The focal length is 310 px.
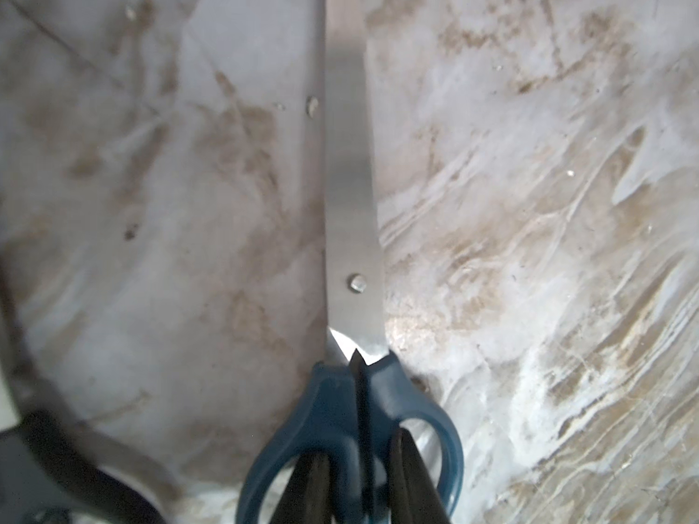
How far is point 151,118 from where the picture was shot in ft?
0.21

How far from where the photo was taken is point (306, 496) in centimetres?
6.6

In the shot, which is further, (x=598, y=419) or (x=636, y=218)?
(x=598, y=419)

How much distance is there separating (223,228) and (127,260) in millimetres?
21

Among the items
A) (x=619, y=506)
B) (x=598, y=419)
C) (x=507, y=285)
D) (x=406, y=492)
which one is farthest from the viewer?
(x=619, y=506)

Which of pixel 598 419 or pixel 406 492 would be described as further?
pixel 598 419

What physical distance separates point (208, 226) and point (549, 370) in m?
0.12

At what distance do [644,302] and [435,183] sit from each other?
95 millimetres

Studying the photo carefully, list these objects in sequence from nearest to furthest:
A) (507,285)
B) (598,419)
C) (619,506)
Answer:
(507,285), (598,419), (619,506)

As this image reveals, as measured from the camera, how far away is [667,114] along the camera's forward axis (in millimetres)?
90

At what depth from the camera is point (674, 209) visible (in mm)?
100

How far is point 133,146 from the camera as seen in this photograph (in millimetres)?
65

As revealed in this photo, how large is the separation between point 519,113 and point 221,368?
3.89 inches

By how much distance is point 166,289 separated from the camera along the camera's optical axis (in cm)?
7.4

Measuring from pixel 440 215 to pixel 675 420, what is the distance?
152mm

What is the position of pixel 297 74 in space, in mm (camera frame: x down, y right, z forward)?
(-37, -11, 67)

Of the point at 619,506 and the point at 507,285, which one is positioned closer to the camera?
the point at 507,285

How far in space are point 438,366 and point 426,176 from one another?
55 millimetres

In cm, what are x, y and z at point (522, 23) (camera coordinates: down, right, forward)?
(-5.4, 4.2, 7.5)

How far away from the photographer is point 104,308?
72 millimetres

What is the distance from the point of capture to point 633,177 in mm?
94

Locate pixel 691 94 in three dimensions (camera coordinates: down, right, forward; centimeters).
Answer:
(-4.7, 10.2, 9.0)

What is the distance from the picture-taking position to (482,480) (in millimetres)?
116
